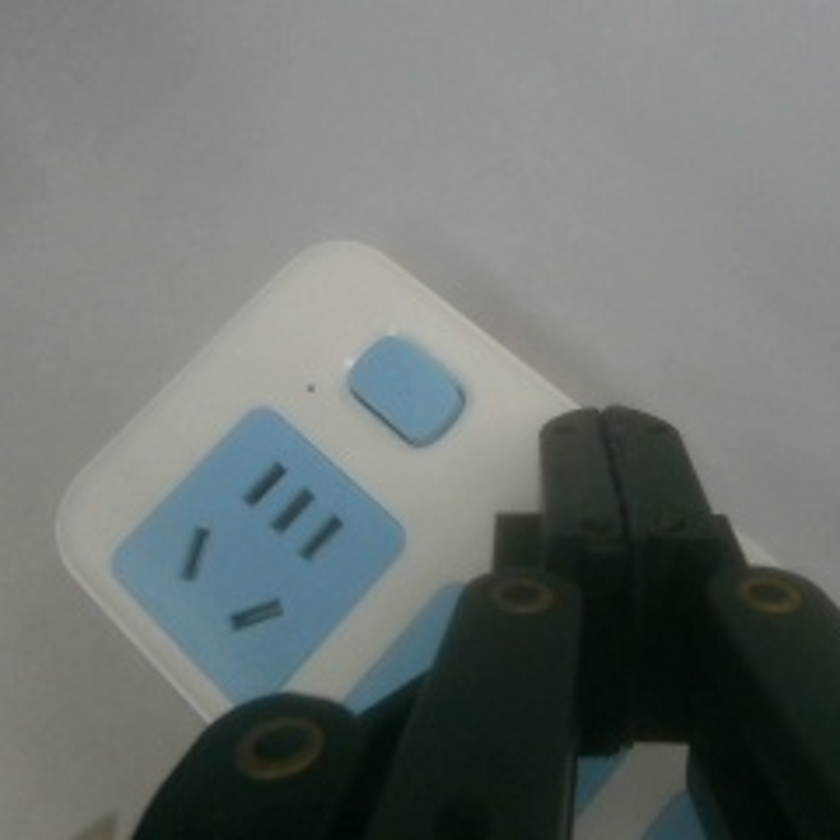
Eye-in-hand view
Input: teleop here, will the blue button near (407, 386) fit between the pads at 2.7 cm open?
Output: Yes
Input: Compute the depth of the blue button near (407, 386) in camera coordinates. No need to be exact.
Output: Maybe 12 cm.
